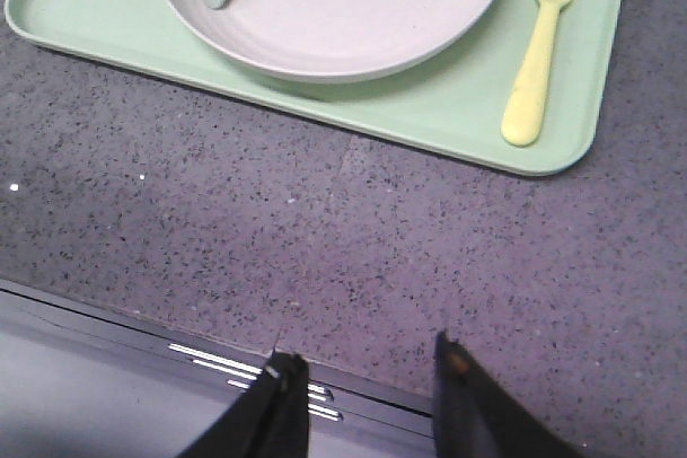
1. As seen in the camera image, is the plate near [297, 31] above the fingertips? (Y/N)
Y
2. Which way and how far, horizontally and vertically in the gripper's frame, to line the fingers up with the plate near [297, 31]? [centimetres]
Left by 4.3 cm, up by 7.0 cm
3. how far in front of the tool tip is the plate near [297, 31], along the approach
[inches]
11.0 in
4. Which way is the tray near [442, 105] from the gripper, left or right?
Right
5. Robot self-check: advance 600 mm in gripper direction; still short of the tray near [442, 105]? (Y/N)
N
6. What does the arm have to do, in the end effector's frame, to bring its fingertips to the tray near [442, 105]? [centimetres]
Right by 4.6 cm, up by 2.9 cm, forward by 24.1 cm
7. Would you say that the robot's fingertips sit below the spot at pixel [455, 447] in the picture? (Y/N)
N
